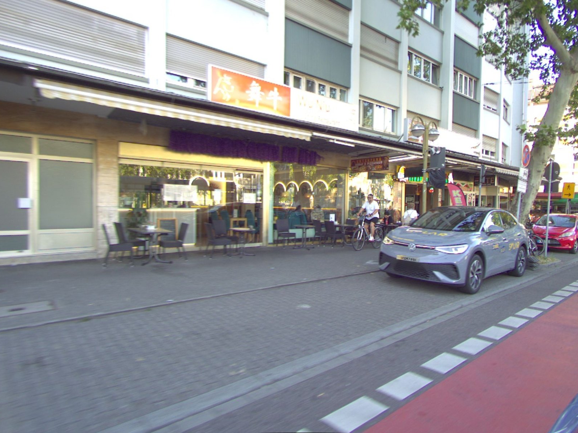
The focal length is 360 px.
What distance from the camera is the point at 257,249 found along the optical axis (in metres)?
10.5

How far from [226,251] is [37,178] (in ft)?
14.9

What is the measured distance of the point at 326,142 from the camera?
1148cm

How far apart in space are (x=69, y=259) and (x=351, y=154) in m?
9.69

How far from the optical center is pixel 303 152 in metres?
12.1

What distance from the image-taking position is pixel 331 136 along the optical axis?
33.7 ft

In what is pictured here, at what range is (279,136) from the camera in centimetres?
1102

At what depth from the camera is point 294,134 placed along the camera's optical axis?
928 centimetres

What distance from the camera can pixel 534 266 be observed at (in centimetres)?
928

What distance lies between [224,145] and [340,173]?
5.27 meters

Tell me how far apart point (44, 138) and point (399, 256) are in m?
7.92

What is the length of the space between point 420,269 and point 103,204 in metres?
7.22

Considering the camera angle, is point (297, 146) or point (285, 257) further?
point (297, 146)

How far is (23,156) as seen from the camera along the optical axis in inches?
307

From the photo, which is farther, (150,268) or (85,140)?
(85,140)

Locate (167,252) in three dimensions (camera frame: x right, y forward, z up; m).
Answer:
(-3.15, 9.52, -0.90)

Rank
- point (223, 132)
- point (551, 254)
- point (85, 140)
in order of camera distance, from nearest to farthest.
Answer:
point (85, 140) → point (223, 132) → point (551, 254)

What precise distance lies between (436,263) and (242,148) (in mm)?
6504

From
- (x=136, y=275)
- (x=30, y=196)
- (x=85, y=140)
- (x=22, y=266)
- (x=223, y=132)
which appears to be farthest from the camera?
(x=223, y=132)

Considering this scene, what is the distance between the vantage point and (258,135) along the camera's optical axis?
10.6 metres

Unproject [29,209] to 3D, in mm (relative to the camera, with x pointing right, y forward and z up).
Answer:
(-5560, 7947, 142)

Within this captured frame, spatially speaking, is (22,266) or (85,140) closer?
(22,266)

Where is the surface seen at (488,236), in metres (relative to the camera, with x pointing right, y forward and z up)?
(3.89, 6.83, -0.37)
